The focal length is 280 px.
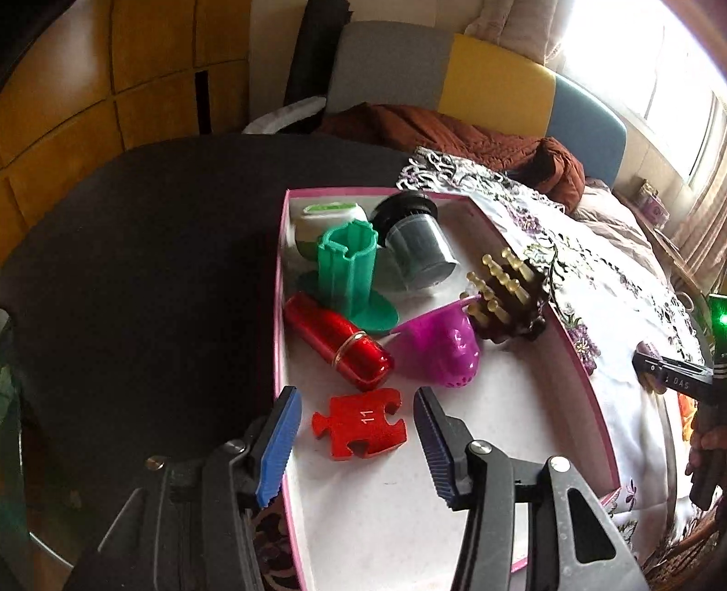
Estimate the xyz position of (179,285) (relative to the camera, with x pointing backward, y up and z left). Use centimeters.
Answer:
(-19.0, 1.1, 14.7)

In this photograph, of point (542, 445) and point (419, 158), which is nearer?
point (542, 445)

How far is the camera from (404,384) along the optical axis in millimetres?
159

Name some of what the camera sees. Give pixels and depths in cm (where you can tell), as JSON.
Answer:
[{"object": "grey tub", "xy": [418, 249], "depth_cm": 18.5}, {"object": "shiny red cylinder", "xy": [340, 346], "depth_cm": 14.7}, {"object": "dark brown brush", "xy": [505, 295], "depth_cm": 16.0}, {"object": "green fluted holder", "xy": [349, 272], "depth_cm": 15.0}, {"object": "shallow pink-rimmed box", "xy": [587, 391], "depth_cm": 13.6}, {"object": "white container", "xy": [326, 222]}]

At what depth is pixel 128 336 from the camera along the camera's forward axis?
0.501 ft

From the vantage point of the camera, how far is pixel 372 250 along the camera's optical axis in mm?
153

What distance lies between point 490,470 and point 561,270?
0.304 metres

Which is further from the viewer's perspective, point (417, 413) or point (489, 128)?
point (489, 128)

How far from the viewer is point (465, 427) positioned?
0.274 feet

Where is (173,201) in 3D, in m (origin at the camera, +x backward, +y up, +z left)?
(-0.272, 0.120, 0.229)

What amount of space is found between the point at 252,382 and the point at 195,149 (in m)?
0.469

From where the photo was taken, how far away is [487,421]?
0.483 ft

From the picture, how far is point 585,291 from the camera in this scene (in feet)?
0.852

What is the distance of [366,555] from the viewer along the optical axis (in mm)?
92

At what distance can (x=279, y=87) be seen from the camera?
1.028m

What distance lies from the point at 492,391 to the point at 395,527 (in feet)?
0.339

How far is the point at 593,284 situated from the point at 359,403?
1.136ft
